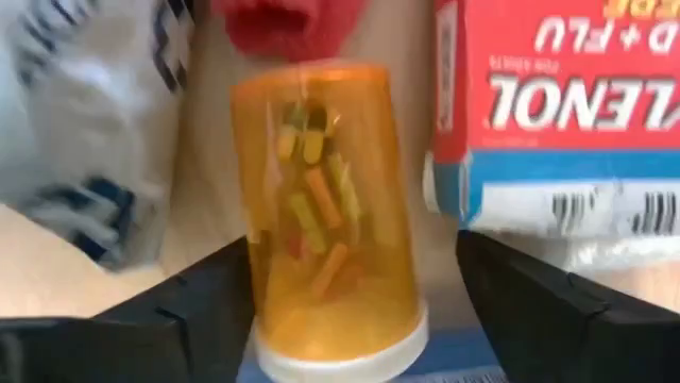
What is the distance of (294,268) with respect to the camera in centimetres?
7.7

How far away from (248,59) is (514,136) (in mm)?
74

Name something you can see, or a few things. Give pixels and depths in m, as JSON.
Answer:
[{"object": "orange vial", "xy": [323, 202], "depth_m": 0.075}, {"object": "red box", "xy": [562, 96], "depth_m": 0.078}]

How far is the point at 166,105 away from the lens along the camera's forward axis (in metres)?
0.073

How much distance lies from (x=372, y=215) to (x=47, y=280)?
0.348 ft

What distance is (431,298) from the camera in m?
0.118

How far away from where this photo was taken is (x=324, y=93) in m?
0.072

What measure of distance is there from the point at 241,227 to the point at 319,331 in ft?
0.153

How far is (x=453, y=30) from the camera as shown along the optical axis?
0.080 meters

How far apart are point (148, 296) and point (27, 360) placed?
2.9cm

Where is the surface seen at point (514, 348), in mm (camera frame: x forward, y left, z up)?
(79, -41, -36)

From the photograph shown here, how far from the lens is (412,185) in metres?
0.110

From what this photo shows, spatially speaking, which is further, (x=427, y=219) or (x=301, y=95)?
(x=427, y=219)

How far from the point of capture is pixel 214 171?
10.6 cm

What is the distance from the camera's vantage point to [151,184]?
7.4 cm

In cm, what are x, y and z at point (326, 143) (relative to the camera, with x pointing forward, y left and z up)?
(7.3, 0.3, 1.0)

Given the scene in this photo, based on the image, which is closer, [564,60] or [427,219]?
[564,60]
